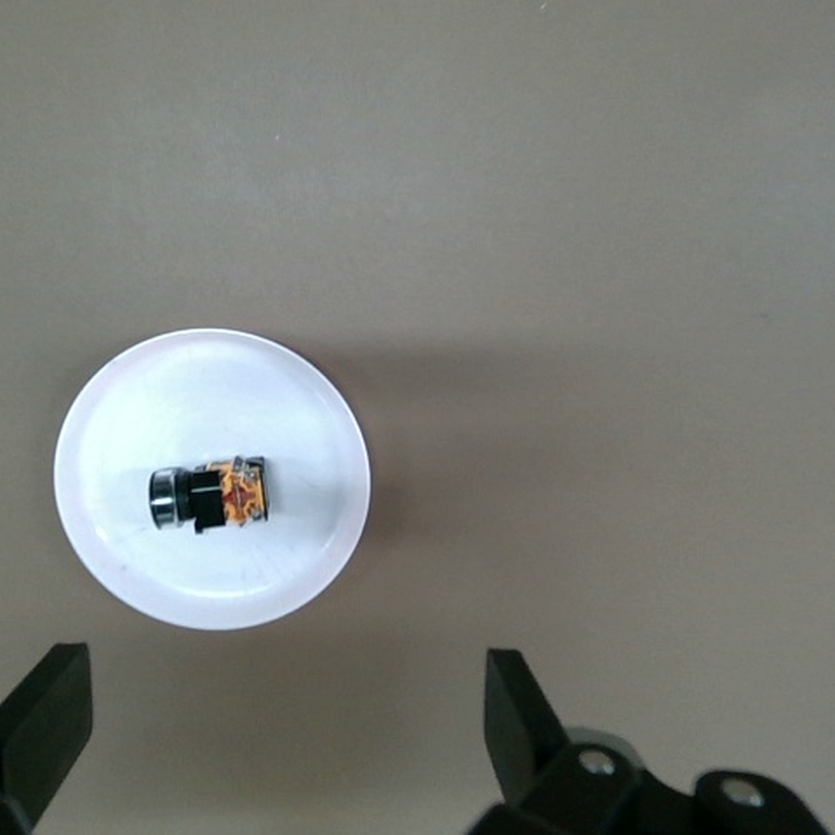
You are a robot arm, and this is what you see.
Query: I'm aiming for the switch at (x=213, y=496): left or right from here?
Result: left
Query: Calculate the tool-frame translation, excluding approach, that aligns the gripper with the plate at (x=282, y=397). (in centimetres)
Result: 2.0 to the left, then 4.5 up
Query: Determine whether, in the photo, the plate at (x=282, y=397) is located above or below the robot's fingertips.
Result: above
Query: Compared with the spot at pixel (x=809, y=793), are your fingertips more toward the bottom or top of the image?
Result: top
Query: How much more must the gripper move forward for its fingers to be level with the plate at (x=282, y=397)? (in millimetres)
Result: 245
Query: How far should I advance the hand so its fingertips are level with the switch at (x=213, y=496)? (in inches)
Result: 8.7
